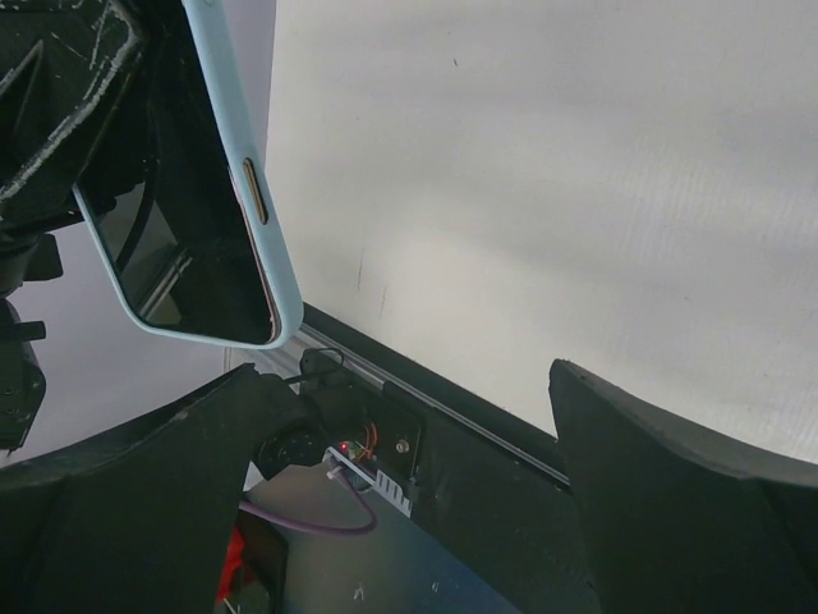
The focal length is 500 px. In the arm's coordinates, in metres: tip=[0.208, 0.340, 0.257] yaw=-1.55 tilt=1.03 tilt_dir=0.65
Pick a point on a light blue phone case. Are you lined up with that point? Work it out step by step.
Light blue phone case: pixel (269, 250)
Where the gripper would land if lowered vertically: (670, 309)
Offset right in the image ≈ -0.031 m
Offset up in the image ≈ 0.037 m
Image right, in the arm's axes = (cos(yaw), sin(yaw)) = (cos(-1.55), sin(-1.55)) = (0.021, -1.000)
Image up, in the arm's axes = (-sin(yaw), cos(yaw)) = (1.000, 0.021)
Move = offset right × image right + offset up × image up = -0.031 × (0.021, -1.000) + 0.037 × (1.000, 0.021) = (0.036, 0.032) m
Goal = tip + move = (0.208, 0.340) + (0.036, 0.032) = (0.244, 0.372) m
Distance to move = √(0.036² + 0.032²) = 0.048 m
Lined up (within 0.02 m)? 0.048 ≥ 0.02, so no
